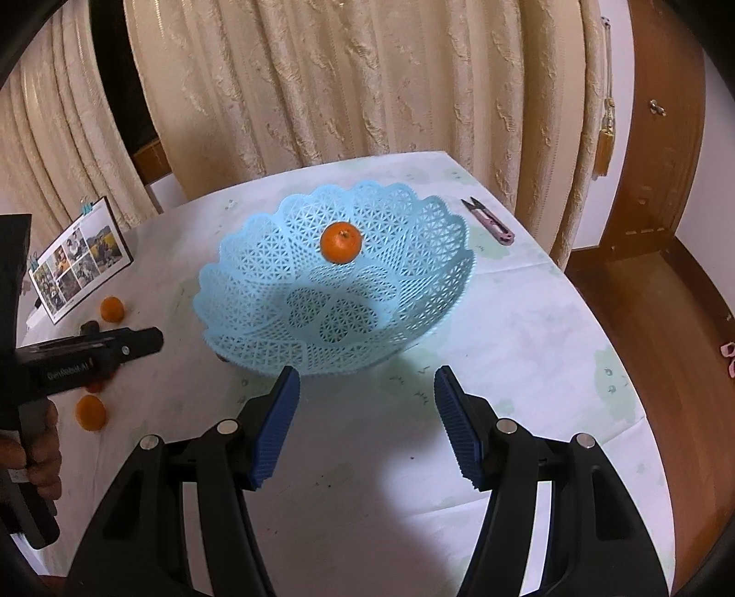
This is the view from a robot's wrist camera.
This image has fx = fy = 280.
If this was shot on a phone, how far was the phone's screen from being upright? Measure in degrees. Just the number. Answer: 47
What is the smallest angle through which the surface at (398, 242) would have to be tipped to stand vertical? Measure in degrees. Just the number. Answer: 49
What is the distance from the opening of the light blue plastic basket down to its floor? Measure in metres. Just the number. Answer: 0.05
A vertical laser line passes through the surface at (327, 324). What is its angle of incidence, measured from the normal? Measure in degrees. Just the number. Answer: 1
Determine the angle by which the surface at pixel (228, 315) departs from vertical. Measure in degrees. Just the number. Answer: 34
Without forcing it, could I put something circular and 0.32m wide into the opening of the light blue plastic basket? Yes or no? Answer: No.
